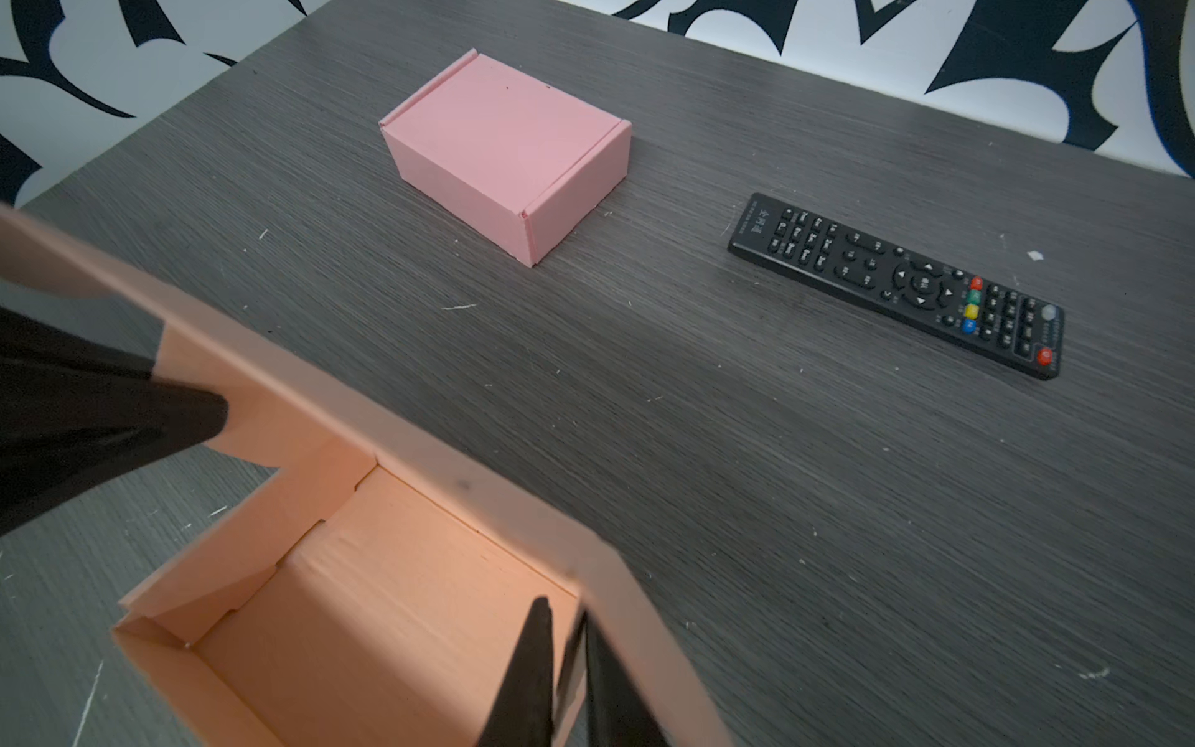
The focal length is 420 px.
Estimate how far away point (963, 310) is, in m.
0.23
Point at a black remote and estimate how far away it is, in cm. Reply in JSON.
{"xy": [993, 320], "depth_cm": 22.3}
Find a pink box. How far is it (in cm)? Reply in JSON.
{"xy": [500, 146], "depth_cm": 28.3}
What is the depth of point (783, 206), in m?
0.26
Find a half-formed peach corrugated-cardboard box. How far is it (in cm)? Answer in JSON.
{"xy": [330, 624], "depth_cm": 20.0}
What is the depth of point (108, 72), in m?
0.44
